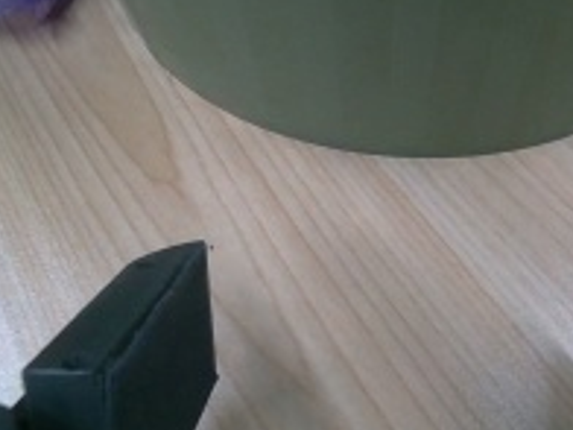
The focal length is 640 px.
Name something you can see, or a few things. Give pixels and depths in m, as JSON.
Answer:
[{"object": "bucket wall", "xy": [442, 10], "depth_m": 0.101}]

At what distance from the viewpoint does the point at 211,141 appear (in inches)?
5.64

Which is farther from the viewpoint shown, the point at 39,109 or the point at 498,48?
the point at 39,109

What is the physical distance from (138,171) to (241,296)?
0.127 ft

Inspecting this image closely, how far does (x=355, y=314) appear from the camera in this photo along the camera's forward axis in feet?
0.383

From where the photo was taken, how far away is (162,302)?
7.5 cm

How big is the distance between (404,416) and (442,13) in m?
0.067

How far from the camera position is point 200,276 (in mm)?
87

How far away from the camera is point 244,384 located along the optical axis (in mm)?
111

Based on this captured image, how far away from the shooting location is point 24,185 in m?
0.141

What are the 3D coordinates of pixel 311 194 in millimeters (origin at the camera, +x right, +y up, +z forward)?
(6, 4, 133)

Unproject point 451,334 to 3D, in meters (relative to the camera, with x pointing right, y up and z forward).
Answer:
(0.030, -0.022, 0.112)

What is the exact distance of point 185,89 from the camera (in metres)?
0.153

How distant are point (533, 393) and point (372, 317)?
0.103ft

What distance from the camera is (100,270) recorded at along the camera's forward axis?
0.127 m

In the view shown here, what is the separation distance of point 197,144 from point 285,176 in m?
0.022

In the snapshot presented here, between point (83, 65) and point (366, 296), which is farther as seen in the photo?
point (83, 65)
